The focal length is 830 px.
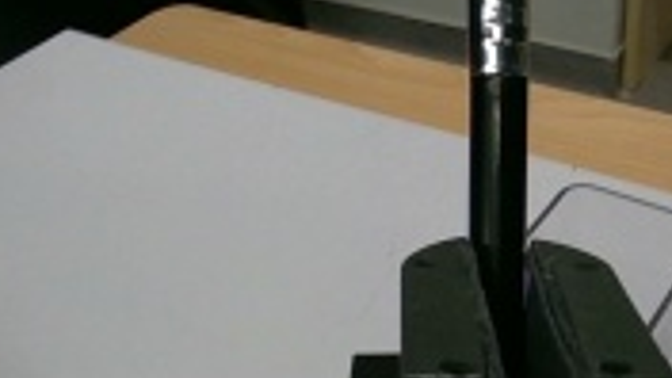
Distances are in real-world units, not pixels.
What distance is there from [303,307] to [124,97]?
0.793 ft

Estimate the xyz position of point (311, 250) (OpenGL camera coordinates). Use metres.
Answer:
(-0.011, -0.030, -0.398)

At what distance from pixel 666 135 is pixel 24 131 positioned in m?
0.382

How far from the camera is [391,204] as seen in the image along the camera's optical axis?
0.416 meters

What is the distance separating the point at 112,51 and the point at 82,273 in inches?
9.30

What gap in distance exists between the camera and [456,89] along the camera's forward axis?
532mm

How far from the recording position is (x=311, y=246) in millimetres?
401

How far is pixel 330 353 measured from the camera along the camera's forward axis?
343mm

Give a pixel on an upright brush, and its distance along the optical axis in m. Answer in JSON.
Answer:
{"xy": [498, 89], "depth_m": 0.088}

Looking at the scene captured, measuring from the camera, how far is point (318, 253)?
395 millimetres

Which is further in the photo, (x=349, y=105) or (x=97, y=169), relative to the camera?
(x=349, y=105)

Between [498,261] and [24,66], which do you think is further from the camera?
[24,66]

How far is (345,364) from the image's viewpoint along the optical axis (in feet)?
1.103

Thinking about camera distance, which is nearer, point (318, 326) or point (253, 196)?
point (318, 326)

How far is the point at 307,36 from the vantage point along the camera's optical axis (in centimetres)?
62.3

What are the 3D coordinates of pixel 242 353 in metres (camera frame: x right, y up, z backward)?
(-0.039, -0.070, -0.352)

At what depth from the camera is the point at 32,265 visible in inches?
16.72

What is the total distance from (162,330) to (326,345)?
0.250 ft
